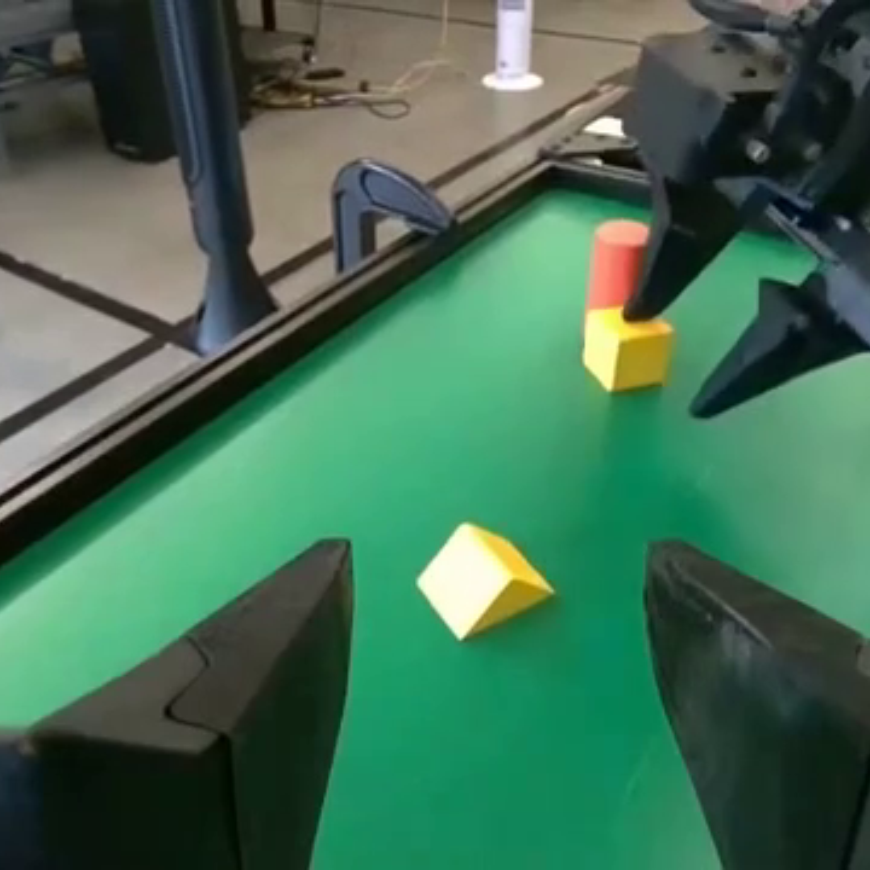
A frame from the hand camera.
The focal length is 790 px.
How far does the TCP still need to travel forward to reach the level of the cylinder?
Still 282 millimeters.

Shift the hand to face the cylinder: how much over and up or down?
77 millimeters right and 14 millimeters up should do it.

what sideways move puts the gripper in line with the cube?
About 77 millimeters right.

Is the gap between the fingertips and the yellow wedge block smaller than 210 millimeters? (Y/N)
Y.

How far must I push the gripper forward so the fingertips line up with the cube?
About 262 millimeters, forward only.

